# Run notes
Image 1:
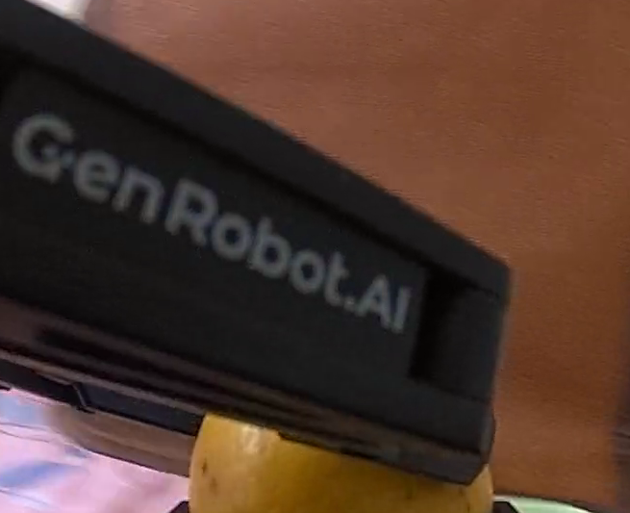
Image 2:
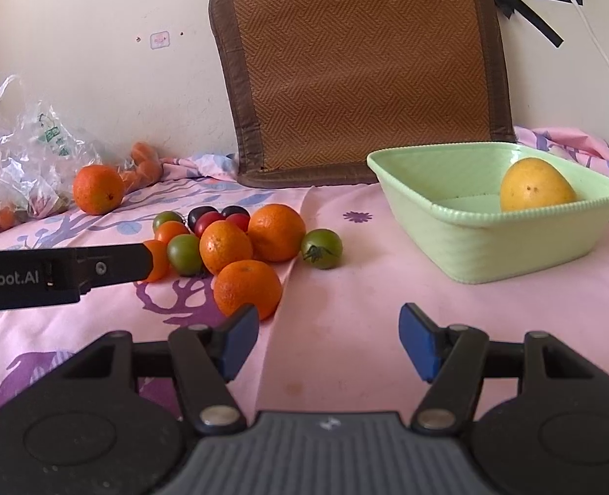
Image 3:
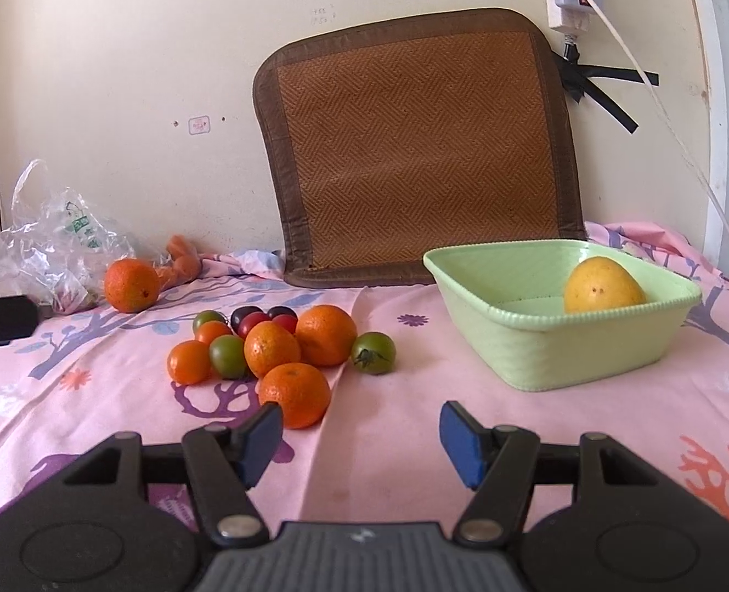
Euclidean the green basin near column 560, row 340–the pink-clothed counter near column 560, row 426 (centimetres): 4.6
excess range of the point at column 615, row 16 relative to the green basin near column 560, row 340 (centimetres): 18.7
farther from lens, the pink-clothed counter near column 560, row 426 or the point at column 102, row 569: pink-clothed counter near column 560, row 426
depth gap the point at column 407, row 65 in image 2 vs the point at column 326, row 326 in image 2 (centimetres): 22.4
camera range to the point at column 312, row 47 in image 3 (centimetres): 44.8
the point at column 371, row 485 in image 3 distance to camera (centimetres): 16.7
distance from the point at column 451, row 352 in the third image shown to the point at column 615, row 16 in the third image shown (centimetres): 52.7
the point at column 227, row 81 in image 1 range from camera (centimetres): 43.1
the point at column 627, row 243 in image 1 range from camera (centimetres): 37.7
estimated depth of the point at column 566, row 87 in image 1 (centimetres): 37.5
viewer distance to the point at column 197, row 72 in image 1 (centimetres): 43.5
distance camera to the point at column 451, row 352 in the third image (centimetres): 27.7
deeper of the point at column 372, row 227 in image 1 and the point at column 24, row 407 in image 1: point at column 24, row 407 in image 1
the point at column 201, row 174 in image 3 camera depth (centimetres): 53.3
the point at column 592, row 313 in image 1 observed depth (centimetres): 38.8
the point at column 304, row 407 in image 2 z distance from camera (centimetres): 15.0
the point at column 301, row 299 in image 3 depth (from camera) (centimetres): 41.1
